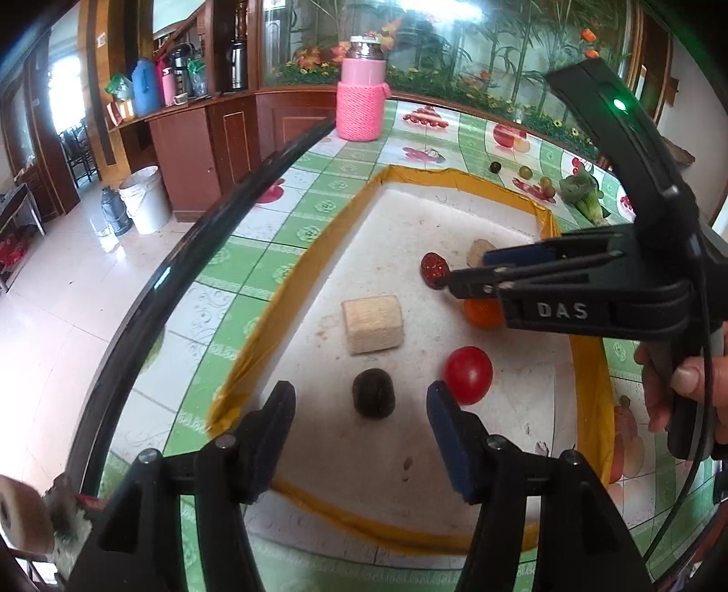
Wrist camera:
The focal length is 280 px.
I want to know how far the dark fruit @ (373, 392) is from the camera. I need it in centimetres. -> 13.2 cm
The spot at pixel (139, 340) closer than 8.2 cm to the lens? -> No
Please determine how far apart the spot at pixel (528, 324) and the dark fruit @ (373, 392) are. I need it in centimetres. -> 7.7 cm
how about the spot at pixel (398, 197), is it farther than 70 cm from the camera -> No
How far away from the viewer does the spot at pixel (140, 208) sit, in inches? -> 47.4 in
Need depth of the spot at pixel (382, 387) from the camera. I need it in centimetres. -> 13.5 cm
